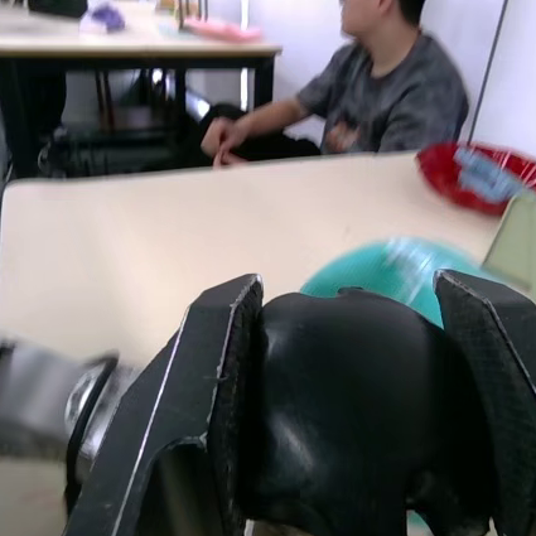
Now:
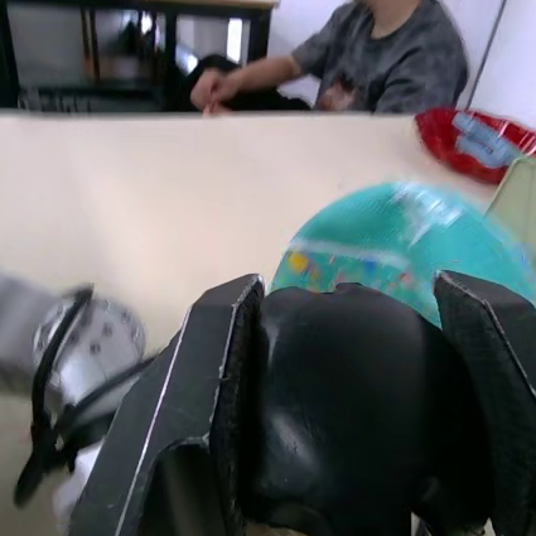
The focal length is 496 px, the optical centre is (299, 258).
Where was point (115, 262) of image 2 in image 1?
[135, 322]
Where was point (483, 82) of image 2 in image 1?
[483, 114]
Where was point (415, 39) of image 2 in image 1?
[413, 76]
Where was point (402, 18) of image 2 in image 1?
[399, 57]
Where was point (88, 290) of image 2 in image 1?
[114, 358]
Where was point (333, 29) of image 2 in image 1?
[334, 71]
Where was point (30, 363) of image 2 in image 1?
[64, 432]
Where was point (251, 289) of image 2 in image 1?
on the gripper
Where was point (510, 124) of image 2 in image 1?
[511, 155]
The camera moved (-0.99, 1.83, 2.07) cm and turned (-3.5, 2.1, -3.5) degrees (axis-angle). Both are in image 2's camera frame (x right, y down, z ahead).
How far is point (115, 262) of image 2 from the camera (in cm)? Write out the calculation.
Match in image 1: (135, 322)
Lens distortion: small
Without the rotation = (135, 322) rotated by (3.5, -2.1, 3.5) degrees = (113, 281)
Parallax in y = 281 − 262 = 19 px
Pixels from centre = 281 − 258 = 23 px
Depth = (focal length × move down − pixels from centre × move ahead) / parallax = (496 × 1.83 − 23 × 2.07) / 19 = (907.68 − 47.61) / 19 = 860.07 / 19 = 45.3 cm
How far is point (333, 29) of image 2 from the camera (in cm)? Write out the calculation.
Match in image 1: (334, 71)
Lens distortion: small
Without the rotation = (334, 71) rotated by (3.5, -2.1, 3.5) degrees = (329, 38)
Parallax in y = 38 − 29 = 9 px, too small to triangulate
Estimated depth ≈ 128.0 cm
